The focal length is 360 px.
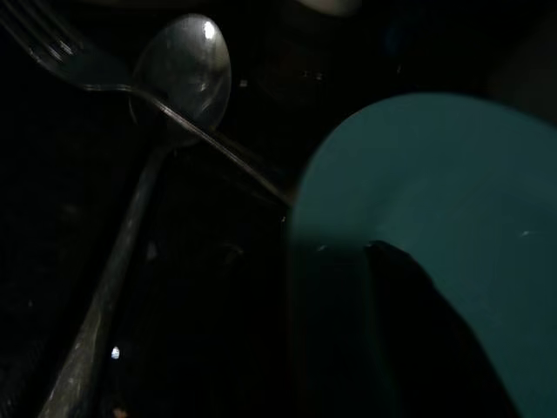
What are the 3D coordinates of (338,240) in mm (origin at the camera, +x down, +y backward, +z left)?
(10, -102, -17)

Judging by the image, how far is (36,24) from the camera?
0.471 ft

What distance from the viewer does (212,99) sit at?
0.159 metres

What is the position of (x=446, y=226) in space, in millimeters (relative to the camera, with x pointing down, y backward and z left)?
(8, -140, -66)

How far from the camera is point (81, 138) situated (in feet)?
0.442

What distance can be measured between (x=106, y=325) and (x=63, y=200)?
0.049 metres

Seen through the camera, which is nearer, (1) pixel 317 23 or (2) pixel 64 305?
(2) pixel 64 305

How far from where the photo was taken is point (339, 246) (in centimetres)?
10.1

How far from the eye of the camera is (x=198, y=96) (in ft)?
0.521

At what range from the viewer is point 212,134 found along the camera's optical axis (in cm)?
14.6

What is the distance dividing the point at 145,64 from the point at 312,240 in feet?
0.372

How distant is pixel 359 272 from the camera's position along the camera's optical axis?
0.324 ft

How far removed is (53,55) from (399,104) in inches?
5.41

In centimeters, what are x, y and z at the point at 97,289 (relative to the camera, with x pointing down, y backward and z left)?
(2.3, -9.7, 5.1)

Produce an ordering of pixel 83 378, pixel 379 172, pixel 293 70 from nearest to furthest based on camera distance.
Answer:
pixel 83 378, pixel 379 172, pixel 293 70

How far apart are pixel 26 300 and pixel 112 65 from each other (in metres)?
0.097

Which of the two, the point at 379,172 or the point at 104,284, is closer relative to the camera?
the point at 104,284

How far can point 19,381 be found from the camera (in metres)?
0.082

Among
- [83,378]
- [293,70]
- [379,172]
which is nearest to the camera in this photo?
[83,378]

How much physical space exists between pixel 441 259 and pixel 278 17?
0.199 metres

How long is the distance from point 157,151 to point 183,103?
0.028 meters

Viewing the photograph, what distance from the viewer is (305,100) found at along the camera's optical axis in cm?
20.3

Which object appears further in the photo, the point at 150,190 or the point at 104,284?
the point at 150,190
